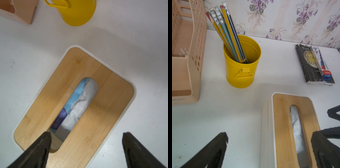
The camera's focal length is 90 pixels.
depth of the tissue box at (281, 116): 8.0 inches
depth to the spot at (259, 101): 12.1 inches
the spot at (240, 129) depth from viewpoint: 10.2 inches
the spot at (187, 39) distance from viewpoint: 14.3 inches
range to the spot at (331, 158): 2.4 inches
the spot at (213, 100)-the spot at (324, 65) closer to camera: the spot at (213, 100)
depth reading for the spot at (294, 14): 16.5 inches
